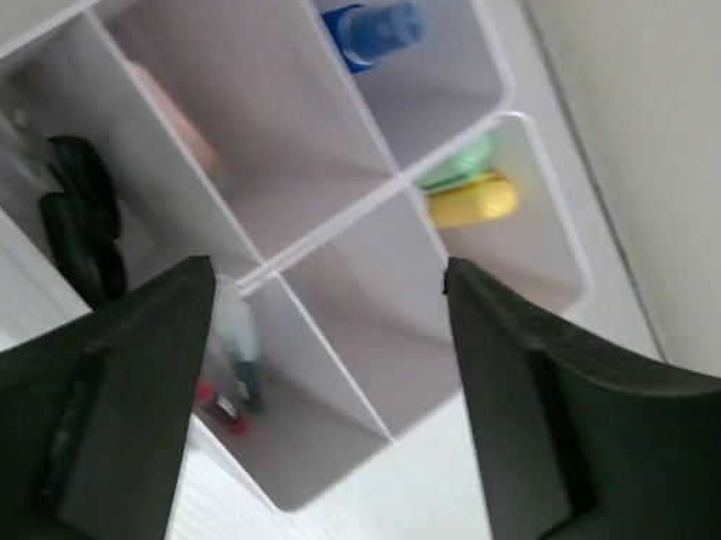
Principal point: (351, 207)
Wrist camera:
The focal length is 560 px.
Work out the vector from the gripper's fingertips to the blue-capped bottle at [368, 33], giving x, y, z in meters along the camera axes x right, y up, z backward. Answer: (0.011, 0.071, -0.026)
